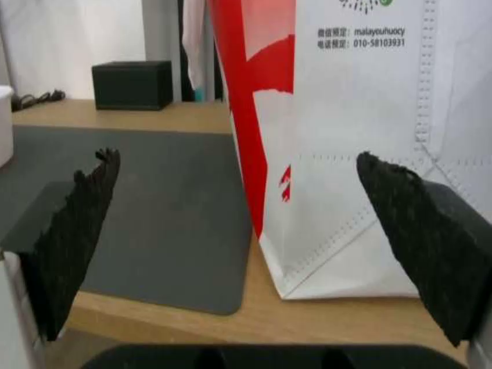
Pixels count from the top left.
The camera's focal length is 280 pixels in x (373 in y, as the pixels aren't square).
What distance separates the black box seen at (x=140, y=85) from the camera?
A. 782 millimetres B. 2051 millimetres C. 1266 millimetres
A.
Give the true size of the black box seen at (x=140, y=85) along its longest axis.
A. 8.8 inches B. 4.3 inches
A.
